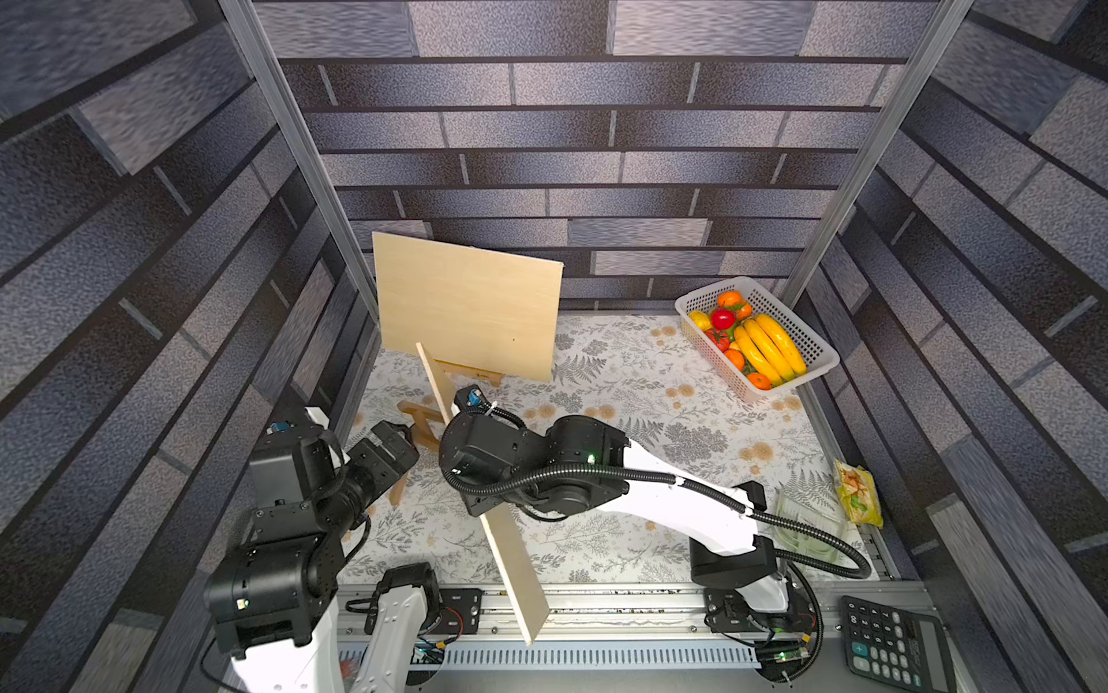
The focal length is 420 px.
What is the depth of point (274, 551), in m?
0.334
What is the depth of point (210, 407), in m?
0.663
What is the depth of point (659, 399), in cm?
105.0
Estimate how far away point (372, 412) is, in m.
1.024
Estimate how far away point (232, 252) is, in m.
0.704
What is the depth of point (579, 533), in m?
0.847
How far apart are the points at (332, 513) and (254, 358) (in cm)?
50.3
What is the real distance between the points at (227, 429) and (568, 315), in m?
0.829
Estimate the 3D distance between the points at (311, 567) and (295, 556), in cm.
1.5
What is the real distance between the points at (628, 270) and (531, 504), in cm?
86.6
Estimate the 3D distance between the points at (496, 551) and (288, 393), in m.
0.596
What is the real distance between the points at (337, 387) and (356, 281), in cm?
29.5
